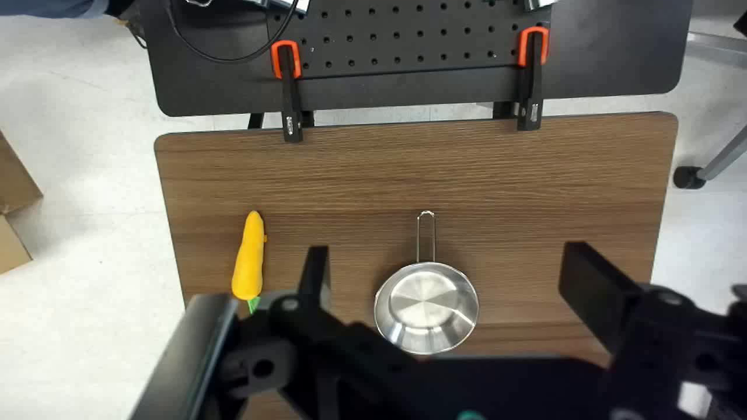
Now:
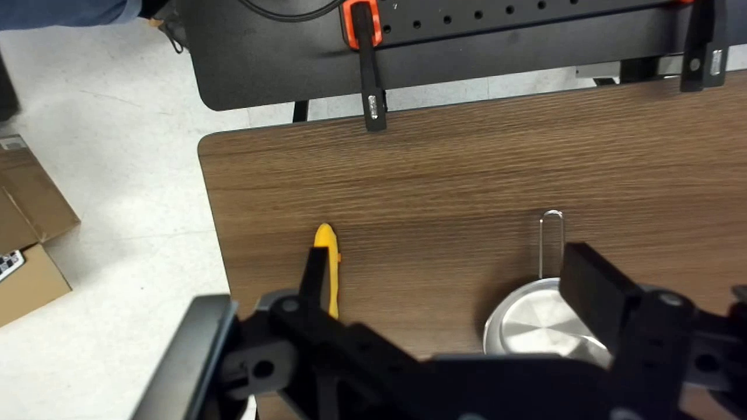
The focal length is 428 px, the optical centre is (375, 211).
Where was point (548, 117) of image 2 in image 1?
[427, 140]
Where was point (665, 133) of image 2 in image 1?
[512, 158]
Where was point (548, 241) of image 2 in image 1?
[424, 234]
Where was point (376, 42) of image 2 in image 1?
[296, 75]
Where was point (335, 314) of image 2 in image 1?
[260, 283]
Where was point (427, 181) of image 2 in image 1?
[336, 182]
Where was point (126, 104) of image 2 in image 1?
[94, 87]
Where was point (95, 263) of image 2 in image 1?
[56, 236]
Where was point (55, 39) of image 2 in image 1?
[26, 21]
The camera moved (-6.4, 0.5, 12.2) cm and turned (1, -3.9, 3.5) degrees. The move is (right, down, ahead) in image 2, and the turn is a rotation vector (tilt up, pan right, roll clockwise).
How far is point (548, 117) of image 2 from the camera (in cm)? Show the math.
Match in image 1: (427, 140)
Lens distortion: small
With the camera's turn undone = (427, 140) rotated by (-1, 3.9, -3.5) degrees = (452, 143)
Parallax in x = 452 − 548 = -96 px
Pixels from centre = 452 − 375 = 77 px
Depth = (focal length × move right − pixels from centre × move ahead) / parallax = (428 × (-6.4) − 77 × 12.2) / (-96) = (-2739.2 − 939.4) / (-96) = -3678.6 / (-96) = 38.3 cm
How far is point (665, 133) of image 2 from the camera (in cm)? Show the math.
Match in image 1: (512, 158)
Lens distortion: small
With the camera's turn undone = (512, 158) rotated by (-1, 3.9, -3.5) degrees = (541, 155)
Parallax in x = 541 − 665 = -124 px
Pixels from centre = 541 − 375 = 166 px
Depth = (focal length × move right − pixels from centre × move ahead) / parallax = (428 × (-6.4) − 166 × 12.2) / (-124) = (-2739.2 − 2025.2) / (-124) = -4764.4 / (-124) = 38.4 cm
